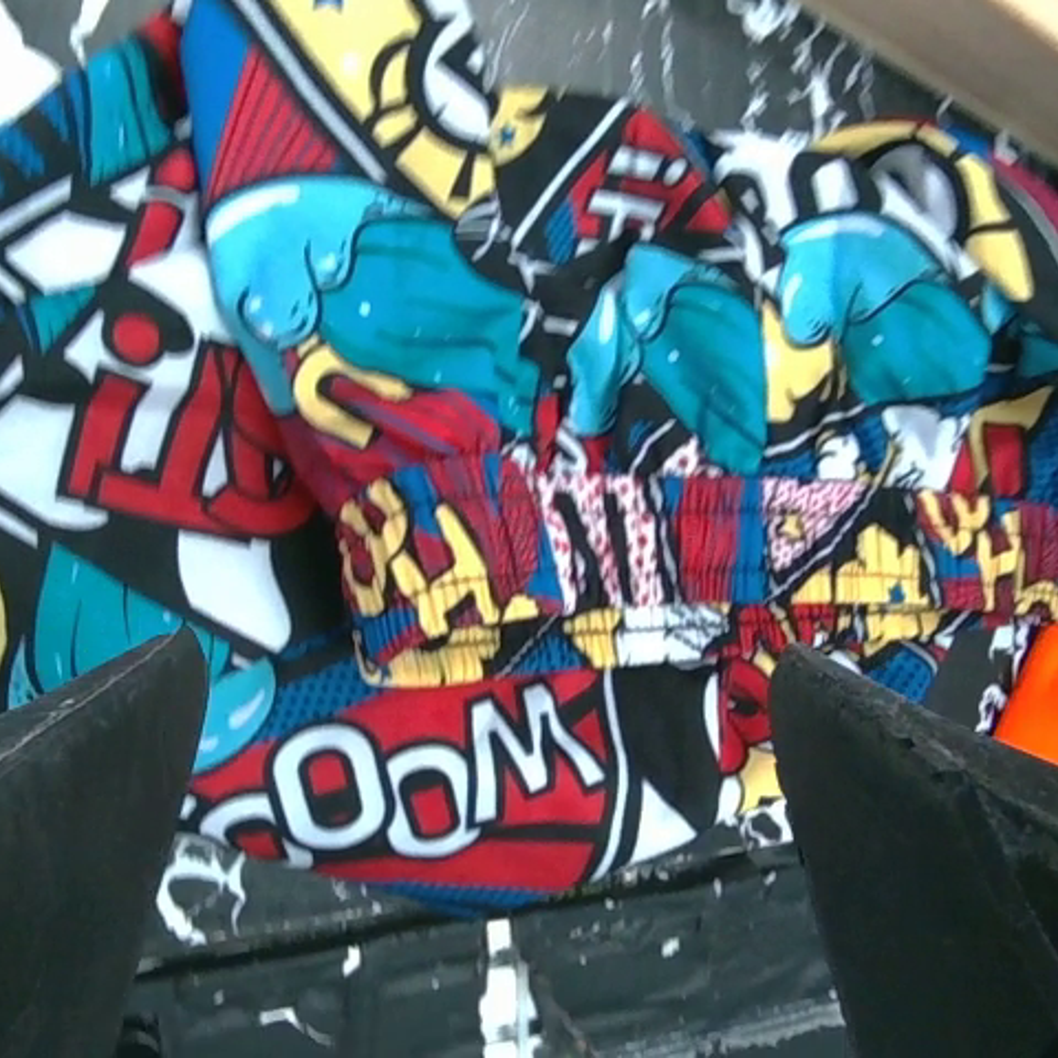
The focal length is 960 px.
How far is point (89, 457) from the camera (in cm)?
22.3
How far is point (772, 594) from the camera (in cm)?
30.9
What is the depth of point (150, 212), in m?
0.226
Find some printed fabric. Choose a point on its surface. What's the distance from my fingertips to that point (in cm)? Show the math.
Where the fingertips would meet: pixel (479, 651), depth ≈ 14.9 cm
Printed fabric: pixel (514, 397), depth ≈ 25.4 cm
Forward = object depth - fingertip depth = 25.4 - 14.9 = 10.5 cm
Right of the fingertips ≈ 0.8 cm
Down from the fingertips ≈ -5.5 cm
Distance = √(forward² + right² + down²) = √(10.5² + 0.8² + (-5.5)²) = 11.9 cm
